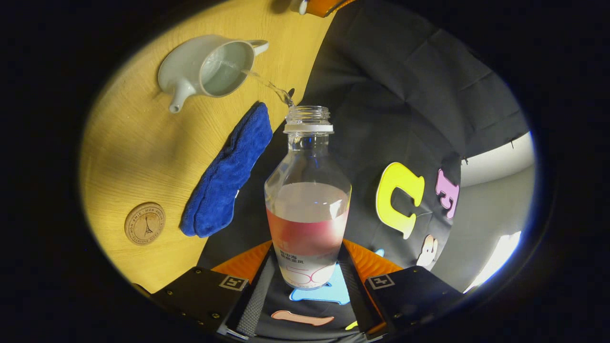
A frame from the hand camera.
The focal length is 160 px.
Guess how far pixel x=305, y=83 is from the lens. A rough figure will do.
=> 47 centimetres
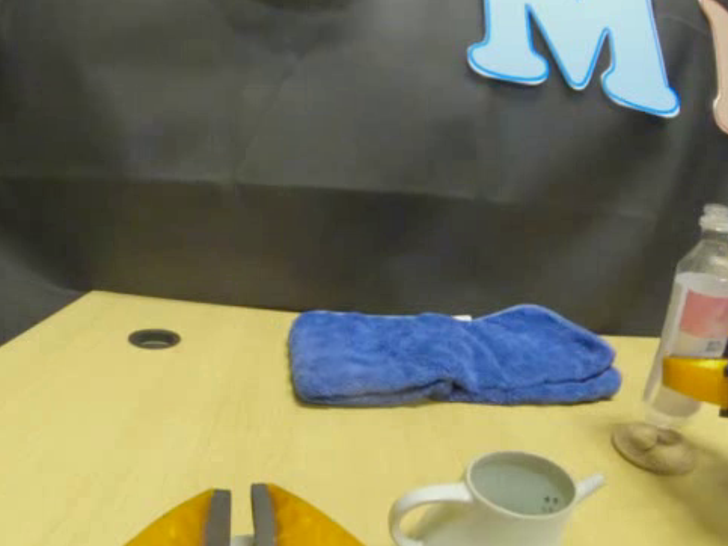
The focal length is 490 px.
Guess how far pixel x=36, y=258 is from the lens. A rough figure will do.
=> 57 centimetres
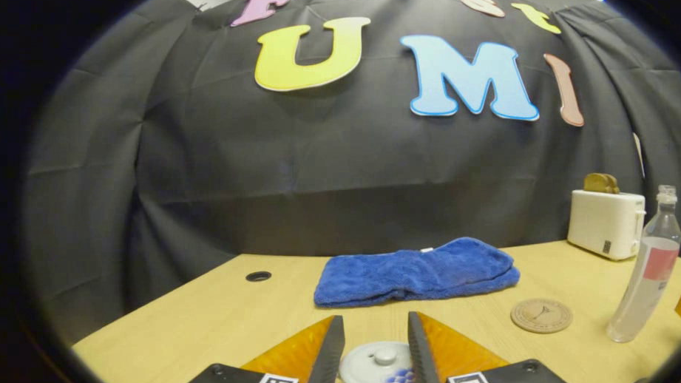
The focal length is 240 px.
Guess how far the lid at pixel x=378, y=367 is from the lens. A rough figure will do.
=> 10 centimetres
